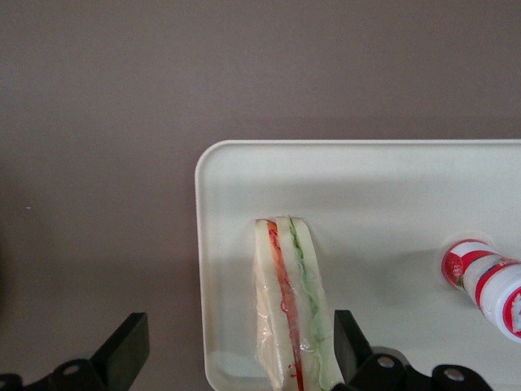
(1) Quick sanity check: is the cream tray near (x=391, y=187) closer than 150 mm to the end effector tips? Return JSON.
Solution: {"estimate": false}
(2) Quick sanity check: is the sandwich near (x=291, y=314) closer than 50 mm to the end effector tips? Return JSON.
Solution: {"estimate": false}
